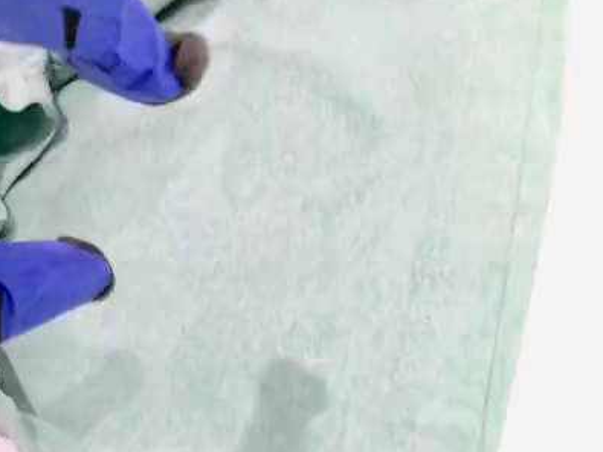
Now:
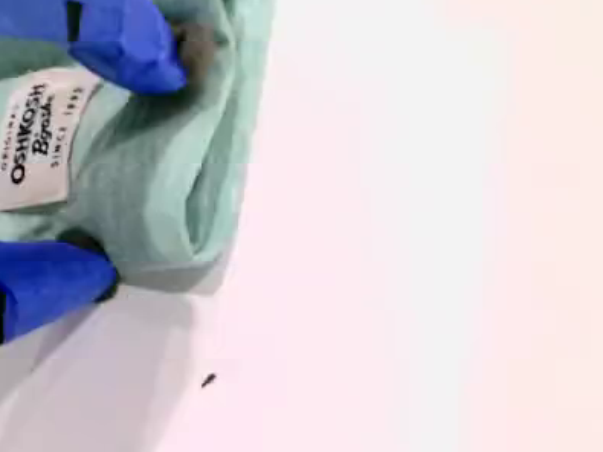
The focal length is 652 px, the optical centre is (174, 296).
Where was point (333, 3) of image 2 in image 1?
out of view
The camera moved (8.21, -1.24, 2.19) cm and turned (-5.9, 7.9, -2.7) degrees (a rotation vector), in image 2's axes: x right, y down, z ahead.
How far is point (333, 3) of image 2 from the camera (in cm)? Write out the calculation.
In image 1: out of view, so can't triangulate
Estimated depth ≈ 12.4 cm
